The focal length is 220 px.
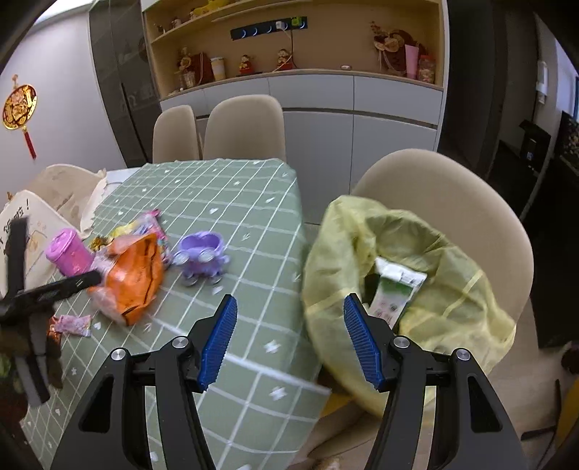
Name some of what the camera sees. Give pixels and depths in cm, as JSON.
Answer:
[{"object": "carton", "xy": [393, 293], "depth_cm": 29.4}, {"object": "yellow trash bag", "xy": [461, 301], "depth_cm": 21.7}]

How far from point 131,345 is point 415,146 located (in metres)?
1.209

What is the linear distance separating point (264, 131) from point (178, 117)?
58.1 cm

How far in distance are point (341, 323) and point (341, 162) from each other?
1.070 m

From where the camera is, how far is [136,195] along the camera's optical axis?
0.499 metres

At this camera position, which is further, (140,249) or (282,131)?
(282,131)

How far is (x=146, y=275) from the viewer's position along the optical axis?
263 millimetres

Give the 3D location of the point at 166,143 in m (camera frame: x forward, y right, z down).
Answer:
(1.061, -0.718, -0.575)

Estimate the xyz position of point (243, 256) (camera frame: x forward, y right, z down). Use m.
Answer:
(0.317, -0.067, 0.020)

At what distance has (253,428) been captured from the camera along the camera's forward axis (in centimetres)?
16.0

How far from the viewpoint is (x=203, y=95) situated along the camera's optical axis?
3.380 feet

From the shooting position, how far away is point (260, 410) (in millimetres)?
174

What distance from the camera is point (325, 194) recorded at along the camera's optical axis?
4.197 ft

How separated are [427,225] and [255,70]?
136.4 centimetres

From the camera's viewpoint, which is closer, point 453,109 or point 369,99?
point 369,99

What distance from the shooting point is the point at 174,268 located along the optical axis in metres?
0.312

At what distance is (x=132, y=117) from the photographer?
1.253 meters

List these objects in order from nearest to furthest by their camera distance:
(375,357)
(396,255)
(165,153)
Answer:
(375,357) < (396,255) < (165,153)
